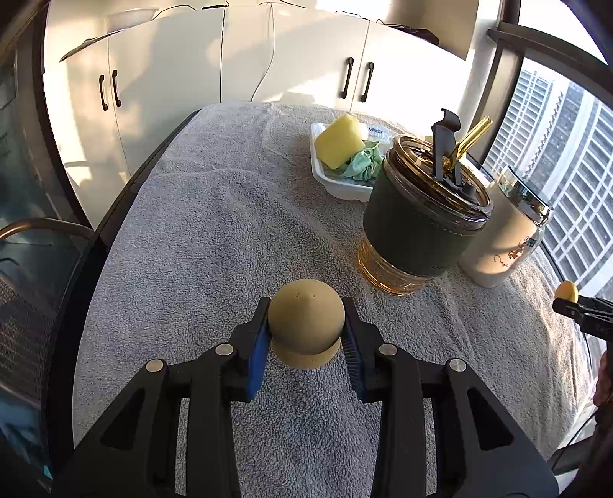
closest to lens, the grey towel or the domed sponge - The domed sponge
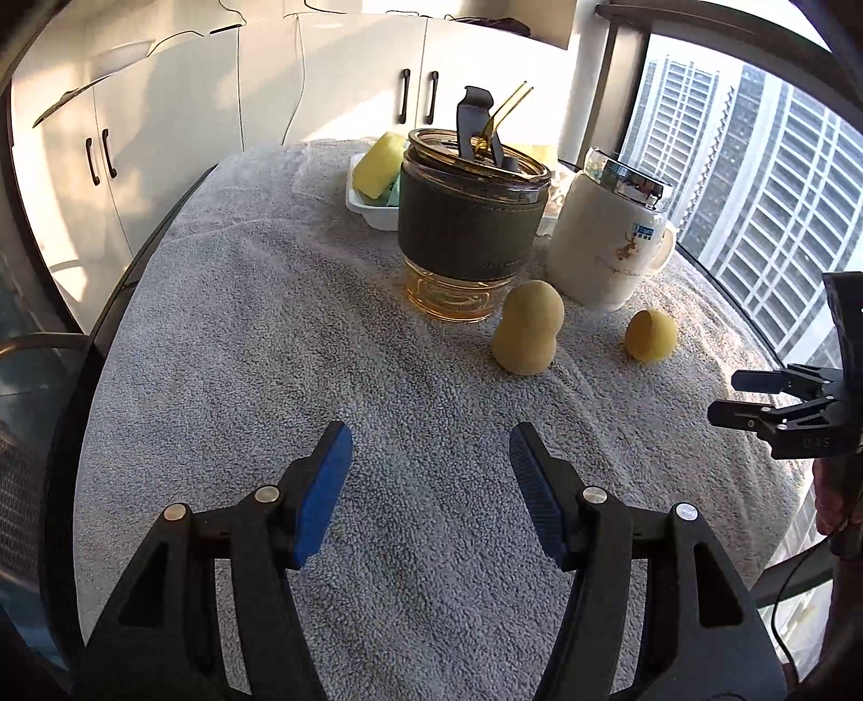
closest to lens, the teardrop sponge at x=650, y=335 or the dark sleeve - The dark sleeve
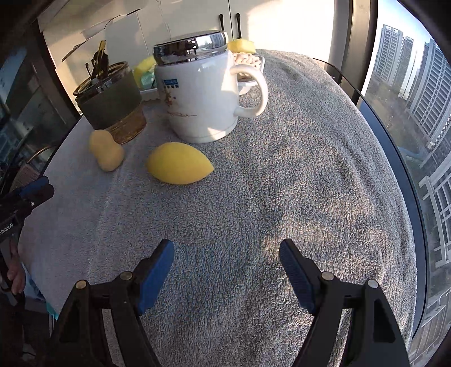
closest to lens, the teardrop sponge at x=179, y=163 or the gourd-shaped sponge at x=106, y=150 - The teardrop sponge
